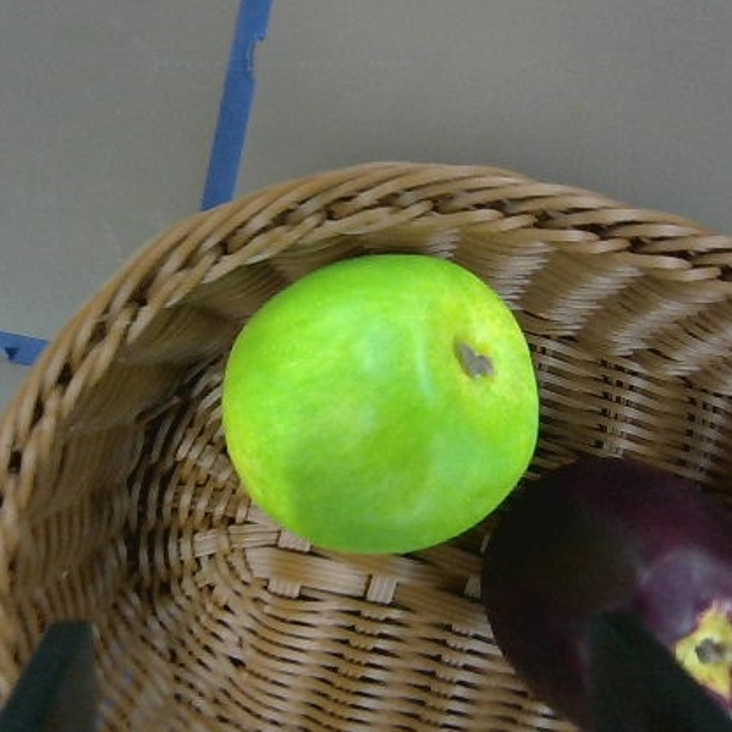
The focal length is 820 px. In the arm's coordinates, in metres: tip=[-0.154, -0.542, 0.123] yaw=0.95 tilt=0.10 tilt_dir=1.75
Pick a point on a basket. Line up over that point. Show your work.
Basket: at (250, 643)
Where the gripper would land: (307, 550)
Offset right in the image ≈ -0.014 m
Offset up in the image ≈ -0.049 m
Image right, in the arm's axes = (cos(yaw), sin(yaw)) = (cos(0.95), sin(0.95)) = (0.582, 0.813)
Image up, in the arm's axes = (-sin(yaw), cos(yaw)) = (-0.813, 0.582)
Move = offset right × image right + offset up × image up = -0.014 × (0.582, 0.813) + (-0.049) × (-0.813, 0.582) = (0.032, -0.040) m
Goal = tip + move = (-0.154, -0.542) + (0.032, -0.040) = (-0.122, -0.582) m
Distance to move = √(0.032² + (-0.040)²) = 0.051 m
Already lined up (within 0.02 m)? 0.051 ≥ 0.02, so no
